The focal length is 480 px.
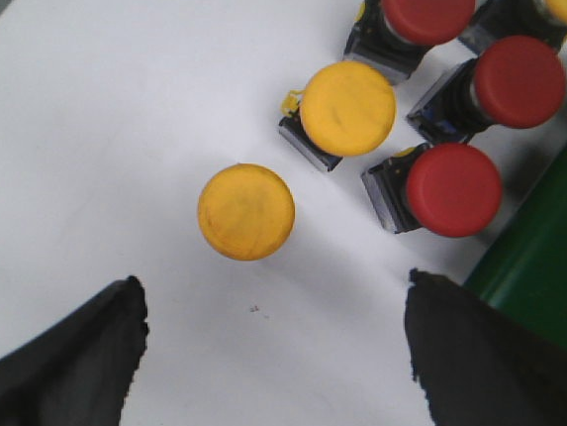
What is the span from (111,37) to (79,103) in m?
0.039

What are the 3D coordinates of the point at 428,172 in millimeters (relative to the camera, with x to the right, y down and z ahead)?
(59, -16, 198)

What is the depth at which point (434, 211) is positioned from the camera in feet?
0.648

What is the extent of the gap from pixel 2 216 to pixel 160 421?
0.136m

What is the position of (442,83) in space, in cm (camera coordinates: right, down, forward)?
(8.4, -6.8, 25.5)

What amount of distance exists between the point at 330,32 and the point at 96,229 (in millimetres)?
164

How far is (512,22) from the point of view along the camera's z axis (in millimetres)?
232

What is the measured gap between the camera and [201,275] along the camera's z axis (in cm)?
26.4

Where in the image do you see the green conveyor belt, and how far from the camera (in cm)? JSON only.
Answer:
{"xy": [541, 268], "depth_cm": 21.1}

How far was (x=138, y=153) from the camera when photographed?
0.843 feet

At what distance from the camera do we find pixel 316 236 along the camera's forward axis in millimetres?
270

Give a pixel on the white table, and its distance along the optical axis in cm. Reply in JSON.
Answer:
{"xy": [87, 130], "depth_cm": 25.4}

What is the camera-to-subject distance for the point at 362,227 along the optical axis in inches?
10.74

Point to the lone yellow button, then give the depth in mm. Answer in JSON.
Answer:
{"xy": [245, 212], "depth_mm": 193}

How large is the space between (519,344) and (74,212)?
22.9 cm

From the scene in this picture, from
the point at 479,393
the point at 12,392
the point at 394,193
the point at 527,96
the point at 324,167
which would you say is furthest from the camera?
the point at 324,167

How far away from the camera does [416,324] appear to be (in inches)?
4.69

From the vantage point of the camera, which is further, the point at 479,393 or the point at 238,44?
the point at 238,44

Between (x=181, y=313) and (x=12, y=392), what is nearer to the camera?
(x=12, y=392)

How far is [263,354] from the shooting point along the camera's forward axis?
268 mm
